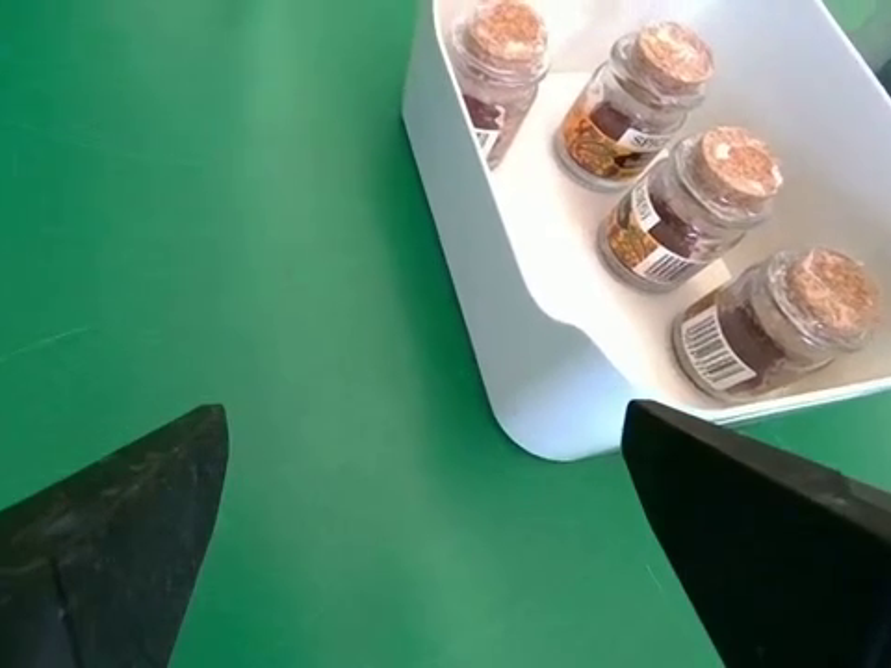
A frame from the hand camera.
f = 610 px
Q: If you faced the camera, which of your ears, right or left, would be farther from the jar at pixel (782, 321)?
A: right
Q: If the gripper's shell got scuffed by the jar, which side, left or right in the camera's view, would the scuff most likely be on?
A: right
